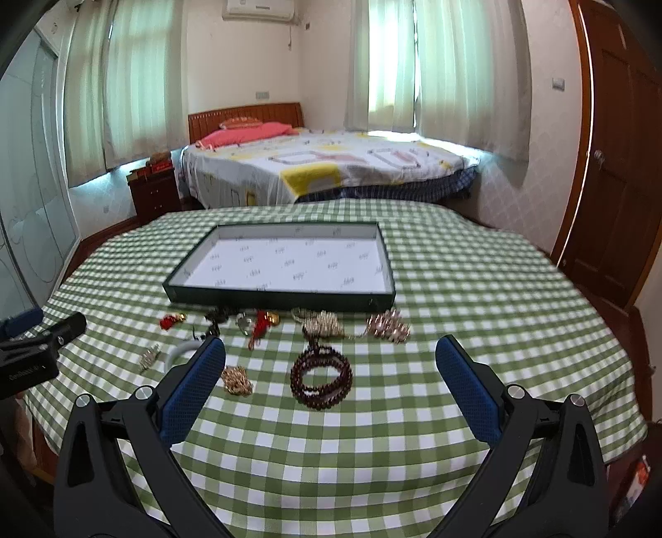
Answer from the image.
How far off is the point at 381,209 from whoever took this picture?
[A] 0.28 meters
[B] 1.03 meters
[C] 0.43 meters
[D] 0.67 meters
D
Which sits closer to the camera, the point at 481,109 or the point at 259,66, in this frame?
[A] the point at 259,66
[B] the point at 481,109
B
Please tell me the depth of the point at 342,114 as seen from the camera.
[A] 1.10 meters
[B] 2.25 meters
B
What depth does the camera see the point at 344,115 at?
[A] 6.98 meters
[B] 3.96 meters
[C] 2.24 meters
C
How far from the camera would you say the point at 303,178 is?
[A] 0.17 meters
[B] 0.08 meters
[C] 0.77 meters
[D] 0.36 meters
C
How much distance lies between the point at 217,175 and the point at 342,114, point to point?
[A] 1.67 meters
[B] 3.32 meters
A
